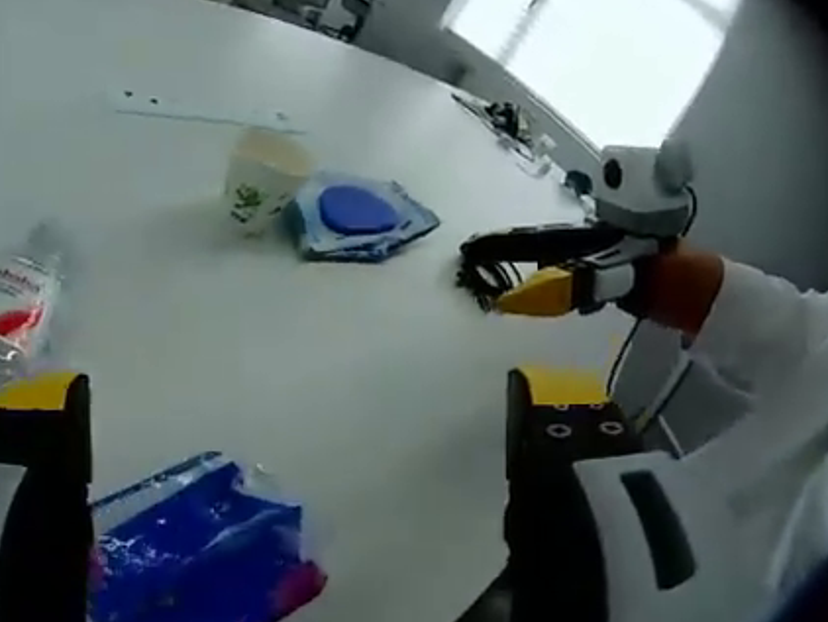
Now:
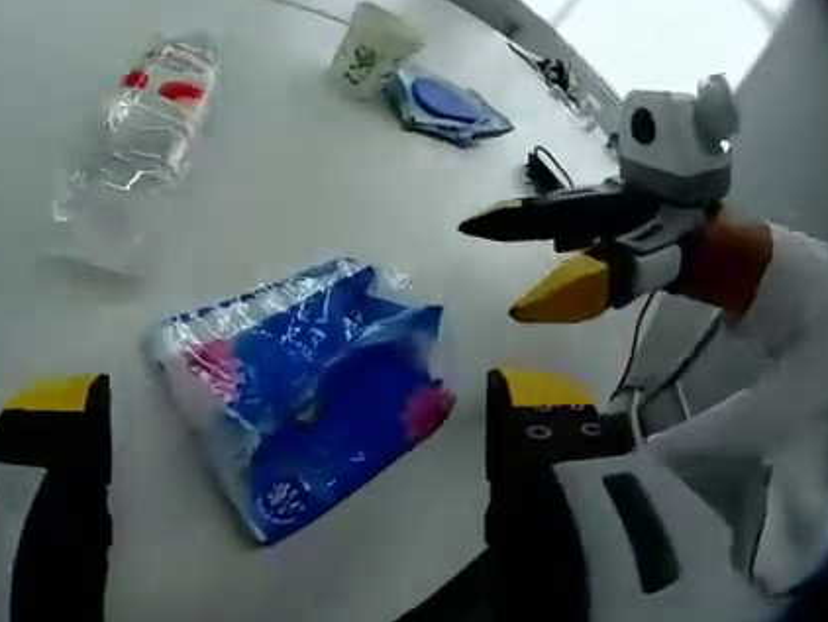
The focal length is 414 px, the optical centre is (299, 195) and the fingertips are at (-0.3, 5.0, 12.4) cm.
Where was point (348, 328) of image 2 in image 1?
[212, 521]
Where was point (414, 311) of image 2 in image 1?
[272, 512]
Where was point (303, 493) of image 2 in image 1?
out of view
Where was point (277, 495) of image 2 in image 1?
out of view
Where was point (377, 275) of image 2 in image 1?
[242, 471]
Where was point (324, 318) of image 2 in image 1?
[187, 516]
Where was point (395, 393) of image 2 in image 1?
[261, 576]
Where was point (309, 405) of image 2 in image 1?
[169, 594]
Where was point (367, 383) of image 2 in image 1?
[230, 572]
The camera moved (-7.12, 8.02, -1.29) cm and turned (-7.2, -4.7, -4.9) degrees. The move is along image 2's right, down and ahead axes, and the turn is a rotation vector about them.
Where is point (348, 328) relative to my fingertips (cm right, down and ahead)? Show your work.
Same point in image 1: (212, 521)
Lens distortion: too large to triangulate
Depth ≈ 20.2 cm
Right of the camera ≈ 2.5 cm
Down from the camera ≈ 6.8 cm
From the fingertips = (right, down, depth) - fingertips = (2.5, 6.8, 20.2) - (-0.3, 5.0, 12.4) = (2.8, 1.8, 7.8) cm
Between the fingers? no
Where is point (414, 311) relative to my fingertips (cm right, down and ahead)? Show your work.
Same point in image 1: (272, 512)
Lens distortion: too large to triangulate
Depth ≈ 20.0 cm
Right of the camera ≈ 5.9 cm
Down from the camera ≈ 5.9 cm
From the fingertips = (right, down, depth) - fingertips = (5.9, 5.9, 20.0) - (-0.3, 5.0, 12.4) = (6.2, 0.9, 7.6) cm
Between the fingers? no
